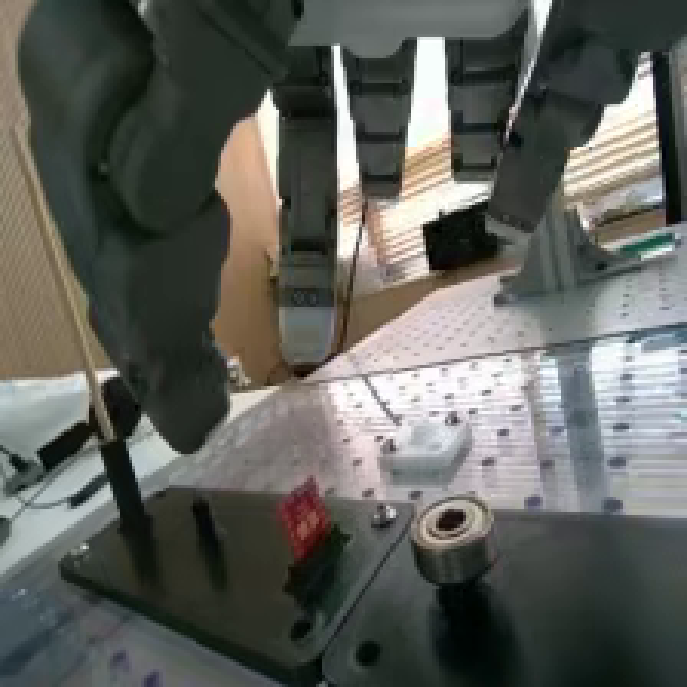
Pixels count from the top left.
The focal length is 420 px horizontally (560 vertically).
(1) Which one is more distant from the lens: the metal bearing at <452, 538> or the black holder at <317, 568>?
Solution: The black holder.
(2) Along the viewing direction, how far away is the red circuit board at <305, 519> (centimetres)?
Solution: 15.2 centimetres.
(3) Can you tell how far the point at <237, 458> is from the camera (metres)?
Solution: 0.311 metres.
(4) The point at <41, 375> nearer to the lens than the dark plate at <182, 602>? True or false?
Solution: False.
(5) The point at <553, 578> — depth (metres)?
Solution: 0.112 metres.
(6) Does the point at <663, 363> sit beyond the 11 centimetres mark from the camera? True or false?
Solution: True.
